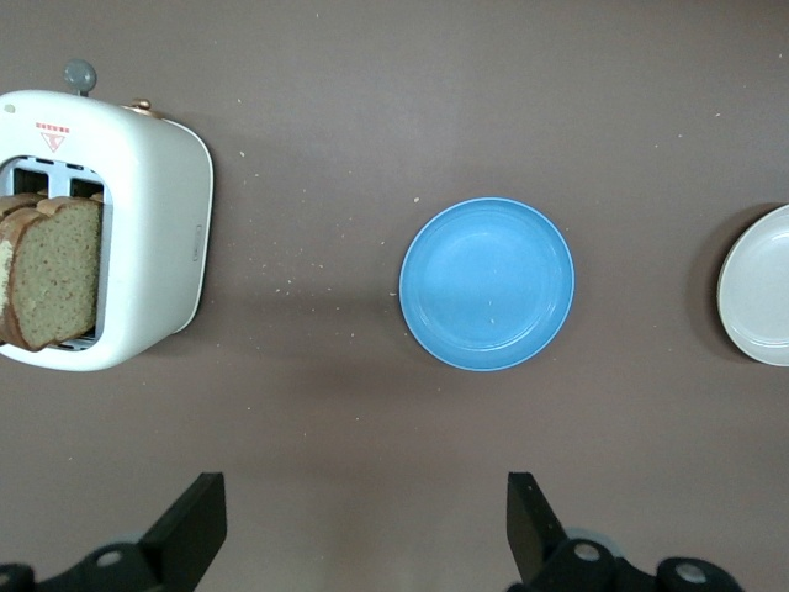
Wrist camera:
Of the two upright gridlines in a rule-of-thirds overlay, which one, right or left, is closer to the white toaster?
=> left
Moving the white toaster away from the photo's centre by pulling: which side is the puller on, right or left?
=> left
